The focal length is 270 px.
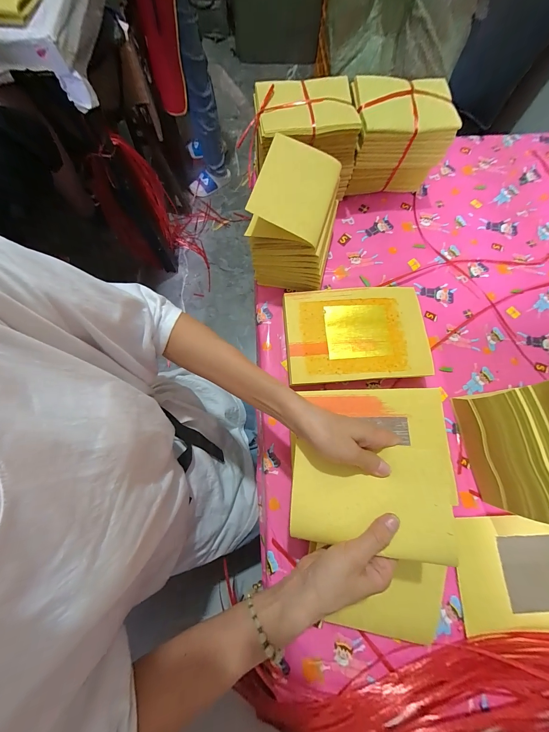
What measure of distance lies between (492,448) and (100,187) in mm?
1393

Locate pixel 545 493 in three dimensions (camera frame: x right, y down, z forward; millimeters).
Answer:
(322, 151, 317)

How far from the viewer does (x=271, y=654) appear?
0.242 m

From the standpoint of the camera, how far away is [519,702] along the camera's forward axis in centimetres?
32.2

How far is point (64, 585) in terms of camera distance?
17.6 centimetres

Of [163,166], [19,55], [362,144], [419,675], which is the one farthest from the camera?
[163,166]

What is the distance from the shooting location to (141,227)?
3.692 ft

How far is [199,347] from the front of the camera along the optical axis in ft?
1.050

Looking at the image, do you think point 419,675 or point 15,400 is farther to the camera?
point 419,675

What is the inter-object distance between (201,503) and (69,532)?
291mm

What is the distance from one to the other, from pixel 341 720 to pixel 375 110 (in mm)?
854

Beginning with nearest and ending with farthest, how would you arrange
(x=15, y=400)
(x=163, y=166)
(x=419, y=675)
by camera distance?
1. (x=15, y=400)
2. (x=419, y=675)
3. (x=163, y=166)

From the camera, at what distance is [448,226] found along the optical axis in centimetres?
53.2

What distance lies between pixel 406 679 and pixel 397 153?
762 mm

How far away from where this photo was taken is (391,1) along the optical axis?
20.26 inches

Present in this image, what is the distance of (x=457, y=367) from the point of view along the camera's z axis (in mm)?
459

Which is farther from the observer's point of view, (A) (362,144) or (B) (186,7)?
(B) (186,7)

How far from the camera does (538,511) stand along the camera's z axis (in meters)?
0.322

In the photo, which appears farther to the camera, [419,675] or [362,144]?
[362,144]

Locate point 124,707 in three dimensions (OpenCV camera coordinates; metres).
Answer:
(-0.139, 0.315, 0.246)

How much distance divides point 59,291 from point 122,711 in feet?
1.249

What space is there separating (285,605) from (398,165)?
67.2 centimetres

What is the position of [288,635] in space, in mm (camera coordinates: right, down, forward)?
(13, 246, 244)
